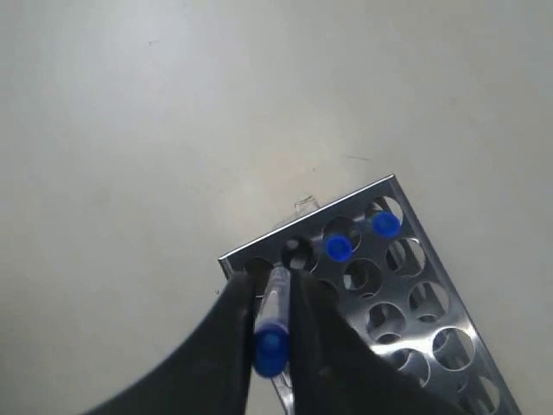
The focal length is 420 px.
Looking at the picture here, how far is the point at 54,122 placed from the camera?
1.103ft

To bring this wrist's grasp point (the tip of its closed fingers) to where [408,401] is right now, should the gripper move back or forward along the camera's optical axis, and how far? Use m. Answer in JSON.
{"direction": "back", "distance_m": 0.058}

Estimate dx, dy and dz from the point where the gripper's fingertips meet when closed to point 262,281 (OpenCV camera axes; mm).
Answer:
(-7, 18, 111)

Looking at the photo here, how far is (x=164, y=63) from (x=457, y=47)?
23.1cm

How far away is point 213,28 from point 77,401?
0.974ft

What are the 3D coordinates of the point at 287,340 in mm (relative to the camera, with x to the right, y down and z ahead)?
(3, 38, 107)

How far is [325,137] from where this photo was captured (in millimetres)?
329

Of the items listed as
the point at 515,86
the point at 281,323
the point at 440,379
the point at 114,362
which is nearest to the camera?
the point at 281,323

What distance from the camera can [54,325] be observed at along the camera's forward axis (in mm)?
313

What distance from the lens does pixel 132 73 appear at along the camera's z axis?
1.118 feet

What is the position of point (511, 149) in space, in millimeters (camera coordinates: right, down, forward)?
(178, -31, 324)

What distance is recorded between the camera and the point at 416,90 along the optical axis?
1.091ft

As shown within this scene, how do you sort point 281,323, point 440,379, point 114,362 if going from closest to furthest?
point 281,323, point 440,379, point 114,362

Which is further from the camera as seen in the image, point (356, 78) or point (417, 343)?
point (356, 78)

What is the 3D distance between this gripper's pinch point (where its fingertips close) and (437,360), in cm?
15.0

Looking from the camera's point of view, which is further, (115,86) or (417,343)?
(115,86)

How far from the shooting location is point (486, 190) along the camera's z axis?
320 mm

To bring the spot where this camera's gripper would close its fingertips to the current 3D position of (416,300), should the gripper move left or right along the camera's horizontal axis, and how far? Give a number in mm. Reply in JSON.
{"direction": "right", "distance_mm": 76}

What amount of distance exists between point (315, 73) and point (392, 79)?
6.0cm

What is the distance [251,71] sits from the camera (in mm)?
339

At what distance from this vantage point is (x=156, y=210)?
12.75 inches

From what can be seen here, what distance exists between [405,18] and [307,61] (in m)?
0.09

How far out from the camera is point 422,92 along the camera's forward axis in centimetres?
33.2

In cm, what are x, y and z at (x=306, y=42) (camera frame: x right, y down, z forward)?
(2.5, -11.7, 34.1)

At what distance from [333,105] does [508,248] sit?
0.17m

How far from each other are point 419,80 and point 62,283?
1.019ft

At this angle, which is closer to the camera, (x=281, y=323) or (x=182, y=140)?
(x=281, y=323)
